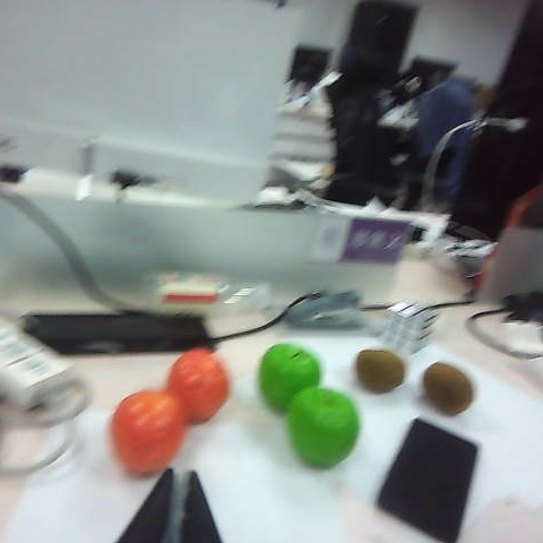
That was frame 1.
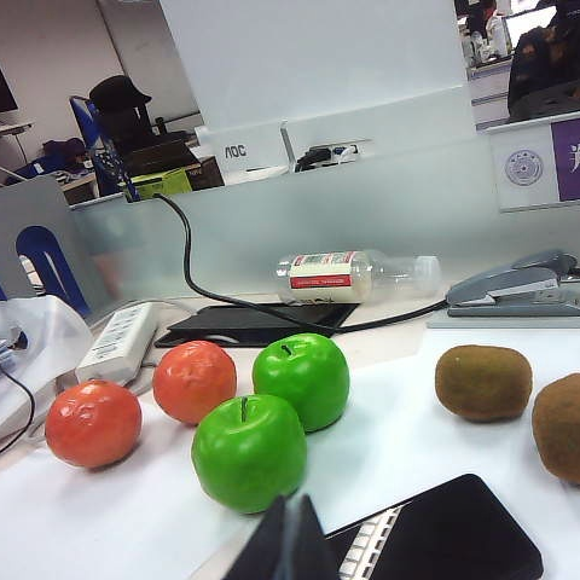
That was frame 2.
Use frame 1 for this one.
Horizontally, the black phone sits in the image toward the right.
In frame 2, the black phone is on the right.
